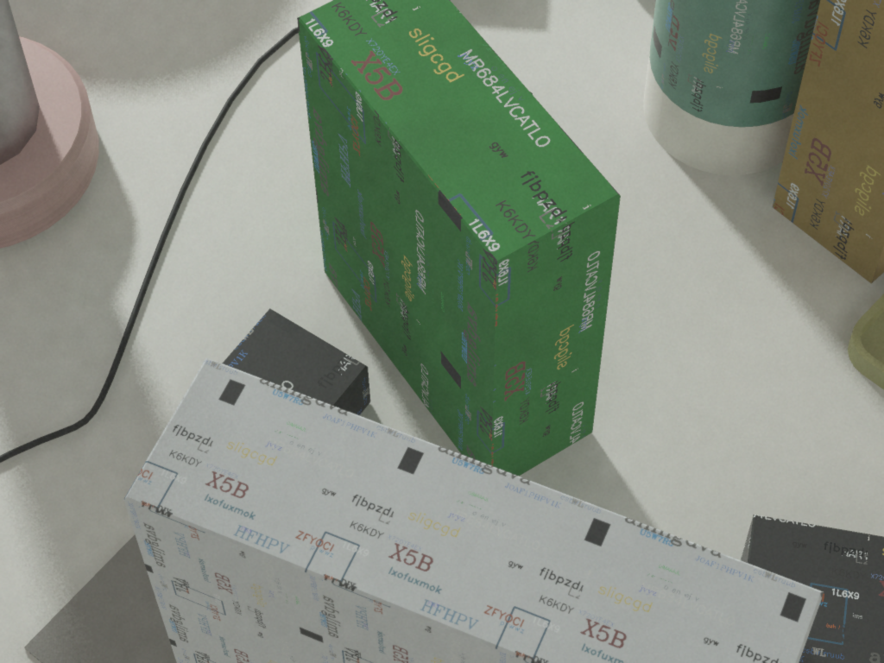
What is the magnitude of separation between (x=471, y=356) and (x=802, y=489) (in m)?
0.18

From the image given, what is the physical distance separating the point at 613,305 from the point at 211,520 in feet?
1.43

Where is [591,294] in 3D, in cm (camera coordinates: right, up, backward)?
(6.2, 1.5, -80.3)

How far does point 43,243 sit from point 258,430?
443mm

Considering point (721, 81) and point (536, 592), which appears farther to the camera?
point (721, 81)

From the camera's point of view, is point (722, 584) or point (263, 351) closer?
point (722, 584)

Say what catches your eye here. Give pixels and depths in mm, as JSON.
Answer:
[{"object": "box", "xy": [459, 224], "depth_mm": 751}]

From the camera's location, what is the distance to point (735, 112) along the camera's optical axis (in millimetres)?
950

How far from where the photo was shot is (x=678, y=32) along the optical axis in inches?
36.52

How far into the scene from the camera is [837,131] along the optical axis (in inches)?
35.42

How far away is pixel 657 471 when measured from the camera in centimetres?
90.3

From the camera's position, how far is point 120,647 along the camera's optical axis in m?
0.86

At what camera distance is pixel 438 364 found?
0.87 m

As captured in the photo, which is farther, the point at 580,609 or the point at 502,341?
the point at 502,341

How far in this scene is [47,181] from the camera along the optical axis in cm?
95.4

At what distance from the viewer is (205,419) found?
565 millimetres

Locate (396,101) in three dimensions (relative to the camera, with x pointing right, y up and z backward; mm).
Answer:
(-18, 93, -777)

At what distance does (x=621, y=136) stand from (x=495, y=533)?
1.625ft
